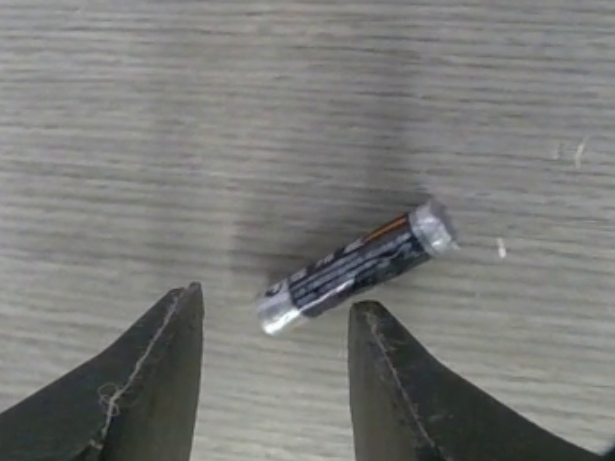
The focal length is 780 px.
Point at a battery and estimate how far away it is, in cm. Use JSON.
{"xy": [413, 239], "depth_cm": 14.5}
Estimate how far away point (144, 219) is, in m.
0.164
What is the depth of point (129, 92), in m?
0.154
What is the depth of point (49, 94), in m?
0.158
